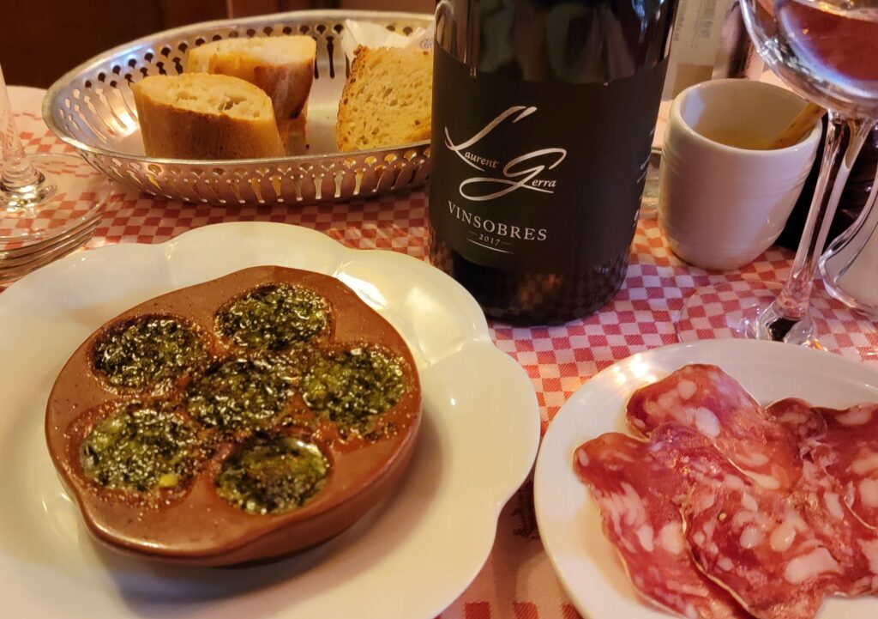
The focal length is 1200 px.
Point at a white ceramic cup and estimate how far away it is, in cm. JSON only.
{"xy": [725, 176], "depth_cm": 51.6}
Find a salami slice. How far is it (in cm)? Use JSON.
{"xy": [721, 421], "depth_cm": 44.1}
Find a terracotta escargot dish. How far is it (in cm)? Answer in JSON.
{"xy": [235, 420], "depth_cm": 41.9}
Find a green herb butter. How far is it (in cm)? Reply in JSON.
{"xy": [141, 449], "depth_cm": 41.1}
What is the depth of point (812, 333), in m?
0.53
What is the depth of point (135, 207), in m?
0.60
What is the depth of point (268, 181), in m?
0.57
